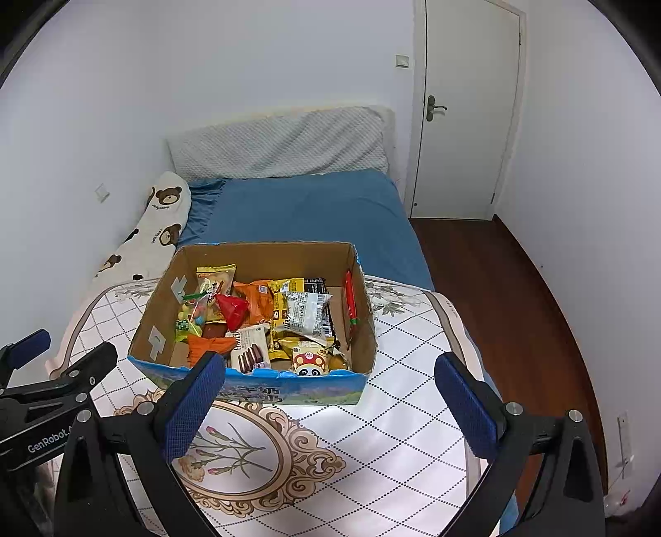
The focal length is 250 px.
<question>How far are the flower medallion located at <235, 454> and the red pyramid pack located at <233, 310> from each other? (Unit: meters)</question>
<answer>approx. 0.225 metres</answer>
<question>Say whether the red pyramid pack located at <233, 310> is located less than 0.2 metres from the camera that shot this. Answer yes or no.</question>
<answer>no</answer>
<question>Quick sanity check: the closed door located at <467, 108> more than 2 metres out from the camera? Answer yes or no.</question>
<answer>no</answer>
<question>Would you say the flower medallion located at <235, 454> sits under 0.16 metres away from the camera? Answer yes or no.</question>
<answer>no</answer>
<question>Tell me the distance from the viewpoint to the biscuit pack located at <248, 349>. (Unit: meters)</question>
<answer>approx. 0.363 metres</answer>
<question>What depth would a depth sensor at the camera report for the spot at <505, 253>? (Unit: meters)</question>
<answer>approx. 1.592 metres</answer>
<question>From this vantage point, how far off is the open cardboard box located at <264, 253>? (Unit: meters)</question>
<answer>approx. 0.441 metres</answer>
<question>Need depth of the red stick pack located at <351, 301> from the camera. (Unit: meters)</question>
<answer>approx. 0.397 metres</answer>
